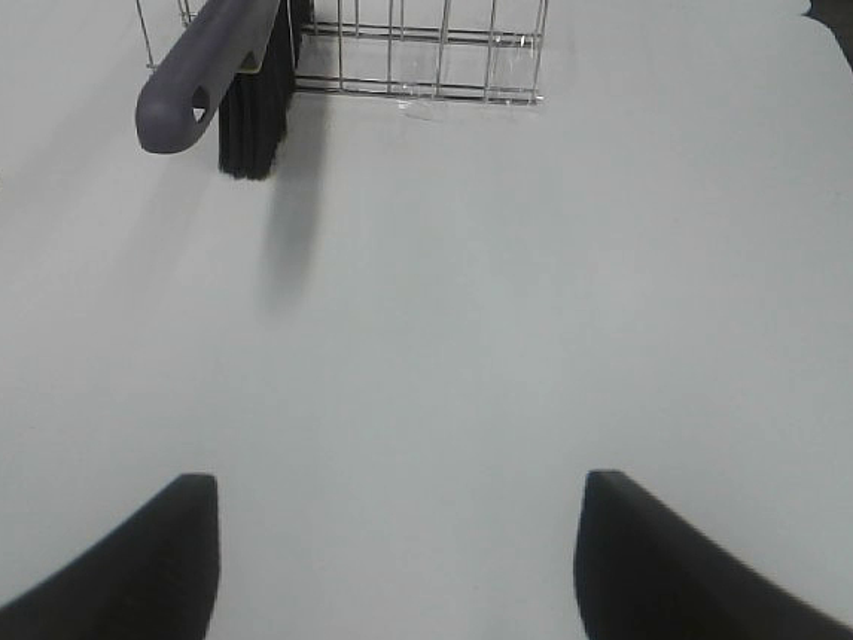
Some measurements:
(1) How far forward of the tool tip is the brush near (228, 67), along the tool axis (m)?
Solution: 0.307
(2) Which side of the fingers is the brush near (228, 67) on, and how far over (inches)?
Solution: 3.1 to the left
